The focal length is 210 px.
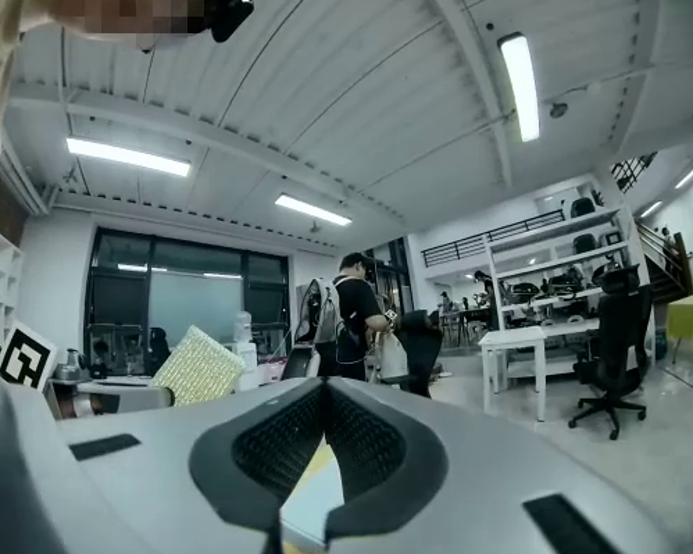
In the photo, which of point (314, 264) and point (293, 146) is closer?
point (293, 146)

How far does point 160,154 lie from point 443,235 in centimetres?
669.9

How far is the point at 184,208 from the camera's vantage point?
8.443 ft

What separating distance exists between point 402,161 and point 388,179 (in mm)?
364

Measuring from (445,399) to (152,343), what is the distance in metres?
3.627

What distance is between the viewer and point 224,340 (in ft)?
10.532

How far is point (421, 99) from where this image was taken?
1492 millimetres

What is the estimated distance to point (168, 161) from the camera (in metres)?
1.354

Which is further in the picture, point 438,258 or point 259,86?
point 438,258

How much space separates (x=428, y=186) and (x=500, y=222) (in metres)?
4.609

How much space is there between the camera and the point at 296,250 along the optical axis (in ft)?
13.871

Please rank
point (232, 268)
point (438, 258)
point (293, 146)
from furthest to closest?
point (438, 258) > point (232, 268) > point (293, 146)

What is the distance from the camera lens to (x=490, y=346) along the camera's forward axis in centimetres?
162.6

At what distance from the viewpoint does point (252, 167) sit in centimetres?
211.3

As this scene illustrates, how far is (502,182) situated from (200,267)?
518.5cm

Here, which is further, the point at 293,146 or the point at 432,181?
the point at 432,181

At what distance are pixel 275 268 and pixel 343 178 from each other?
241.8 cm

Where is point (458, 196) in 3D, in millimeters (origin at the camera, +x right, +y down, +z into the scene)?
(1892, -1335, 3184)

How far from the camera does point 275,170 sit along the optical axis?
1.977m

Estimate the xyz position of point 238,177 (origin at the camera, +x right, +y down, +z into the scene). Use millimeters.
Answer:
(-1309, -1232, 2223)

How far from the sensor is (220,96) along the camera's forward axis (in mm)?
1204

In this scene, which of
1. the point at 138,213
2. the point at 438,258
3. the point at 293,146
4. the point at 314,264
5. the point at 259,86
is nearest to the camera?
the point at 259,86

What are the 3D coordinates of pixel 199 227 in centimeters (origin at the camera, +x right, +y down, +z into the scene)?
(-242.0, -83.4, 294.3)
